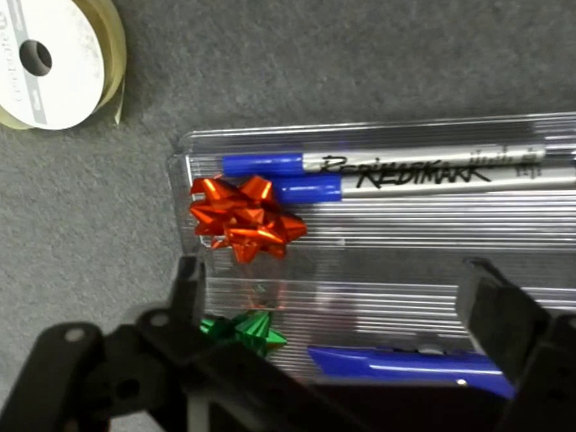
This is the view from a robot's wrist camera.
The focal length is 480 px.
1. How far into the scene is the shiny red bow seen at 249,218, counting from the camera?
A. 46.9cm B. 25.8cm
B. 25.8cm
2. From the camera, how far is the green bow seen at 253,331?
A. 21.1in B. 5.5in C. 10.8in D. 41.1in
C. 10.8in
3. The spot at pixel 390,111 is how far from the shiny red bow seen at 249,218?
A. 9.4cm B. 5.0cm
A. 9.4cm
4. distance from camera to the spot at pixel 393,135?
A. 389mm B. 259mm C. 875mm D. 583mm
B. 259mm
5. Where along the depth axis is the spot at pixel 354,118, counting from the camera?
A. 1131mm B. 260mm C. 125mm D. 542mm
B. 260mm
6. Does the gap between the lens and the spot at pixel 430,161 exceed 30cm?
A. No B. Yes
A. No
